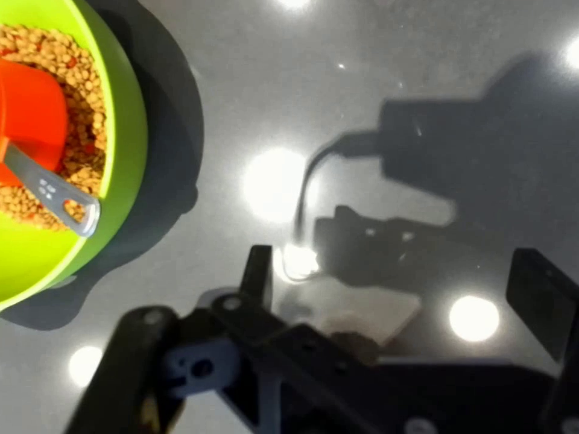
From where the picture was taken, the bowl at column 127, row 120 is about 0.21 metres away.
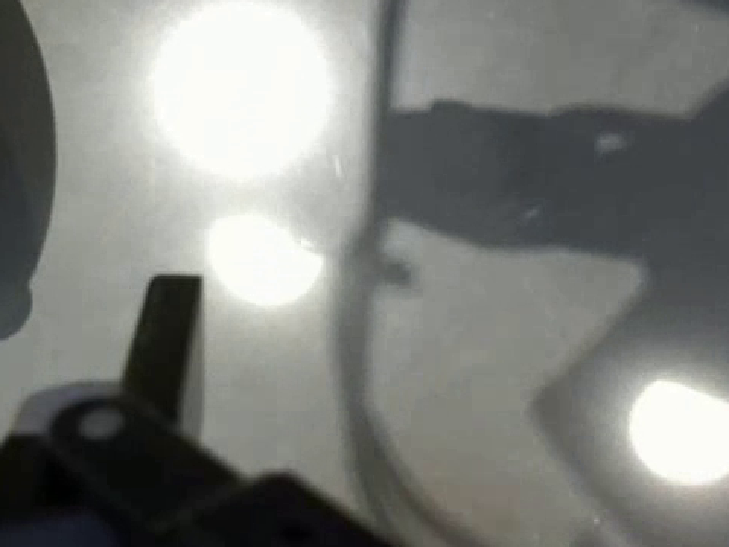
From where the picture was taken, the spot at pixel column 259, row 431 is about 0.34 metres away.
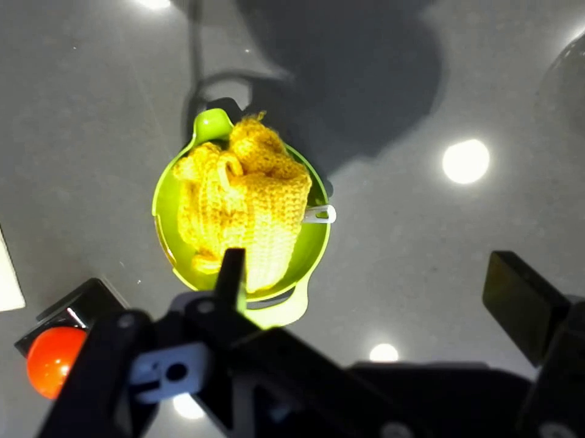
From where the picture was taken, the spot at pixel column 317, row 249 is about 0.48 metres away.
